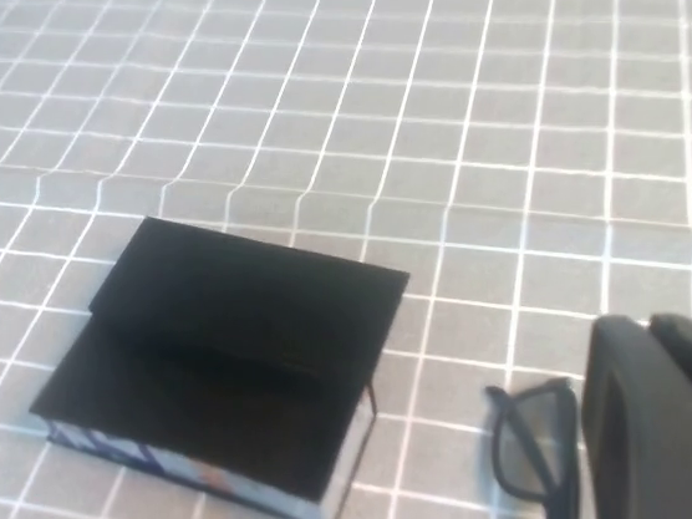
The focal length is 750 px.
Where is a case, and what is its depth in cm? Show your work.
Location: (227, 346)
Edge pixels: (90, 311), (377, 407)
Size in the image = √((377 − 90)² + (407 − 311)²) = 303 px
True size ≈ 16.8 cm
Distance from the camera = focal length × true size ÷ size in the image = 750 × 16.8 ÷ 303 = 41.6 cm
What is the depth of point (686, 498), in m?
0.06
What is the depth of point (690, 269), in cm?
44.5
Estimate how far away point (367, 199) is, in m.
0.51
